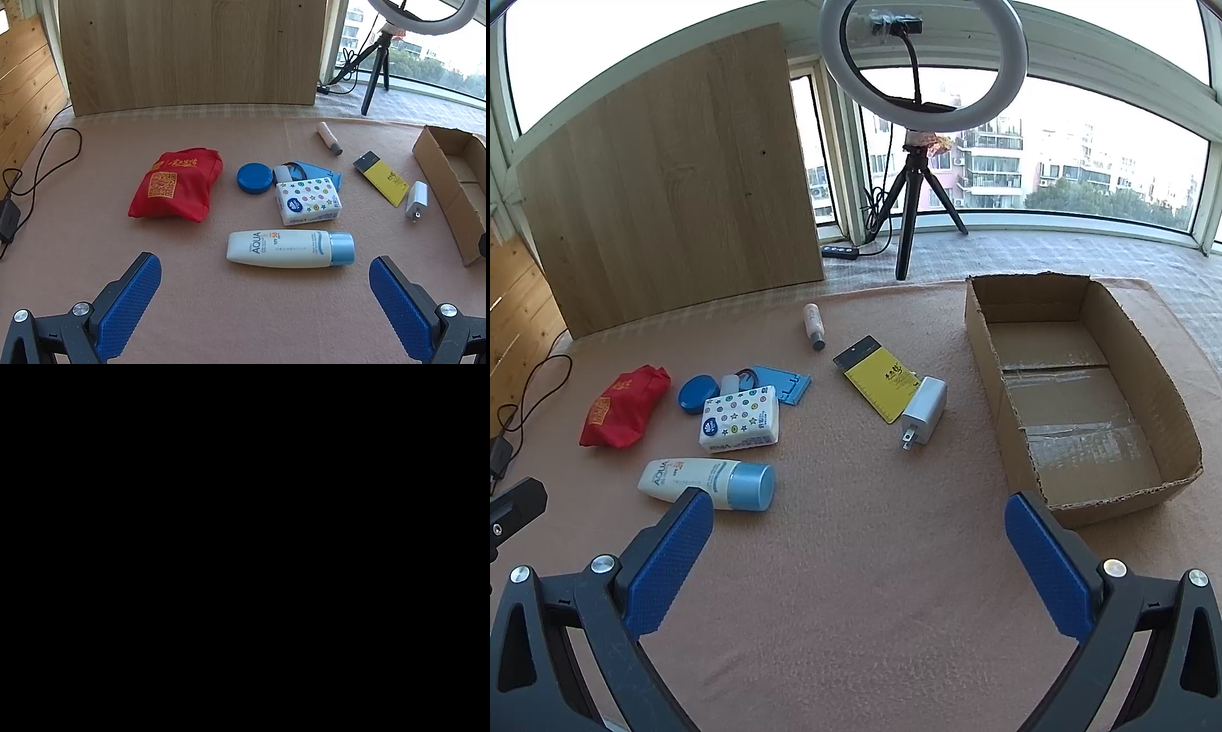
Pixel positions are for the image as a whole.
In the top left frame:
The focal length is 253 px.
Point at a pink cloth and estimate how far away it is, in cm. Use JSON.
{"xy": [224, 332], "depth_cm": 22.5}
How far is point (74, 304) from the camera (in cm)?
21.3
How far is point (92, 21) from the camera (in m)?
0.336
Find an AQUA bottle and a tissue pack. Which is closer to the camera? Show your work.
AQUA bottle: at (289, 248), depth: about 26.7 cm
Tissue pack: at (308, 200), depth: about 31.1 cm
Comparison: 26.7 < 31.1
Answer: AQUA bottle
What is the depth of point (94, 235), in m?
0.279
